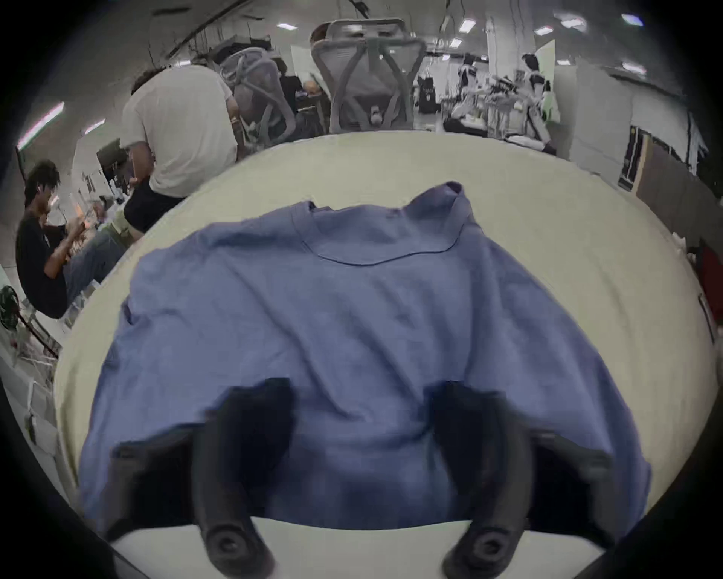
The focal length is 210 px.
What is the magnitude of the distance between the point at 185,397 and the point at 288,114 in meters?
1.520

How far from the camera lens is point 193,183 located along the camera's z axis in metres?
0.607

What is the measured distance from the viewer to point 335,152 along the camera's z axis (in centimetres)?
41.7

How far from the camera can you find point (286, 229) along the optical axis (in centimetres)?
18.7

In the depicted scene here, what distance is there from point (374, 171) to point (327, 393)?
0.304m

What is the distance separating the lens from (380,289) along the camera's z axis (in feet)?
0.490

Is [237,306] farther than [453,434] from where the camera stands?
Yes

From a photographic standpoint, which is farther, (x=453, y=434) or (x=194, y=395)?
(x=194, y=395)

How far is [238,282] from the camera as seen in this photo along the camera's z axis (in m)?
0.171

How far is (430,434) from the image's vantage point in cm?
9.1

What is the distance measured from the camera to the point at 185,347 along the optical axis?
13.4 cm

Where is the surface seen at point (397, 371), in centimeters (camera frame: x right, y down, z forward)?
(1.9, 4.5, 11.4)

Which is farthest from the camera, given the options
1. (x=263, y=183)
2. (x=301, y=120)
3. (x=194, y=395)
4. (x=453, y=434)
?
(x=301, y=120)

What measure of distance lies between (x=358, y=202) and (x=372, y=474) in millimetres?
236

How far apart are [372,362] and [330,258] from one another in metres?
0.094

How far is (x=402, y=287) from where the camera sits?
14.8cm

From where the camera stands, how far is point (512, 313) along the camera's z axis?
125 millimetres

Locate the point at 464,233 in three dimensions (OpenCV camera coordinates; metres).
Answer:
(0.085, -0.047, 0.163)

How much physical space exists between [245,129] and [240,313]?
145.9 centimetres

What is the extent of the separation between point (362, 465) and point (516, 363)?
0.104m

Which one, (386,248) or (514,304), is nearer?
(514,304)

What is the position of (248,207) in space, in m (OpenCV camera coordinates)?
(-0.162, -0.117, 0.264)

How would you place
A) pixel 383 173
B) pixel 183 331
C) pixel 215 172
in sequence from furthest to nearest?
pixel 215 172, pixel 383 173, pixel 183 331
